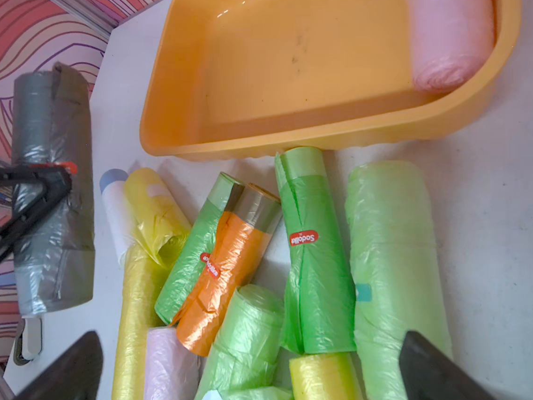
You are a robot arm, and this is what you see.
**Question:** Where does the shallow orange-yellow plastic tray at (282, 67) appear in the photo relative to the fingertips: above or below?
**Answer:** Above.

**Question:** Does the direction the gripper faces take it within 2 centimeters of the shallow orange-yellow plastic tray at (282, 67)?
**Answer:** No.

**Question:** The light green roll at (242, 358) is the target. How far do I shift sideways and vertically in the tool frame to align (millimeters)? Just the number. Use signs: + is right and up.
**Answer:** [-7, -140]

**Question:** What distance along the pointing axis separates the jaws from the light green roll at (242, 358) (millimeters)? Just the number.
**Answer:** 93

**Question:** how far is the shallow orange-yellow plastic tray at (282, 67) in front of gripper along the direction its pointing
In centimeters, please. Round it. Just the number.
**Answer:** 31

